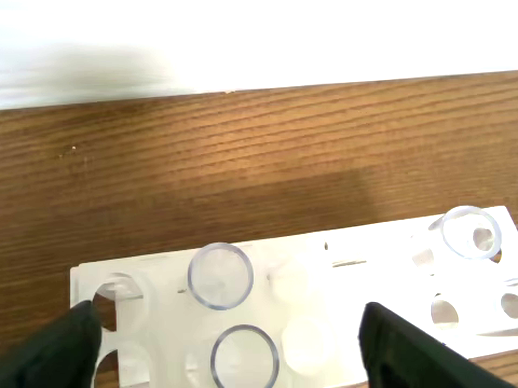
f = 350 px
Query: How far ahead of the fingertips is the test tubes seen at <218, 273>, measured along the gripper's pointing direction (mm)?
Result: 30 mm
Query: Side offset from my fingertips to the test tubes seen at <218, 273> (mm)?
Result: left by 6 mm
